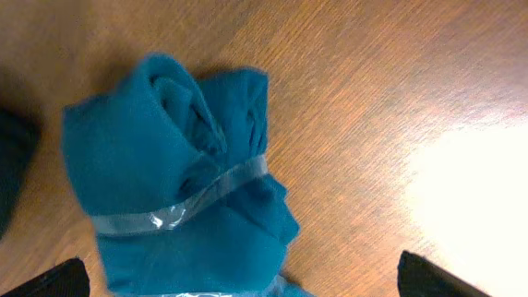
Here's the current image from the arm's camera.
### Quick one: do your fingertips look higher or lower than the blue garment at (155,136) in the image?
lower

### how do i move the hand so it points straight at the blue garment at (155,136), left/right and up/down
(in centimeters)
left: 4.4, up: 1.4

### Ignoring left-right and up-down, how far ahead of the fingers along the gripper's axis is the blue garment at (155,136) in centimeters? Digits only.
9.3

